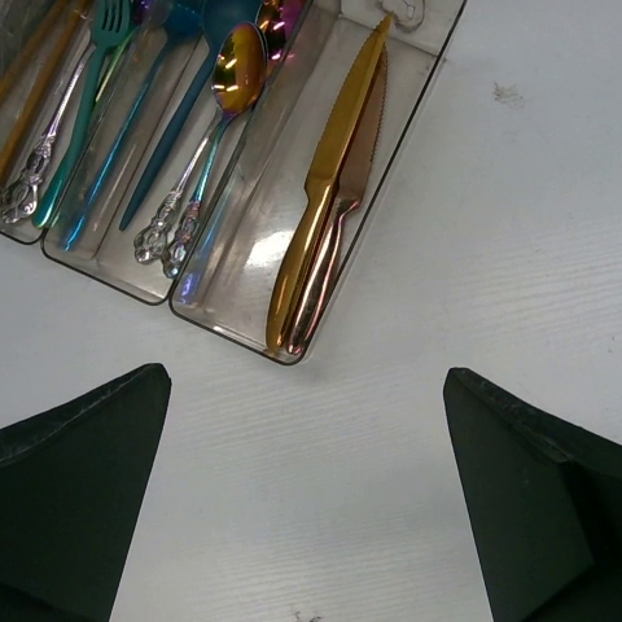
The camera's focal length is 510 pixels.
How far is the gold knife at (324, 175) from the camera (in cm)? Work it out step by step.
Actual span ≈ 20.6 cm
Opposite edges: (268, 346), (372, 33)
Span in pixels = √((372 − 268)² + (346 − 33)²) = 330 px
Depth = focal length × actual span / span in pixels = 510 × 20.6 / 330 = 31.8 cm
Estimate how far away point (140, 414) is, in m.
0.130
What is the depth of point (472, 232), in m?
0.322
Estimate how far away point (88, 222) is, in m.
0.332
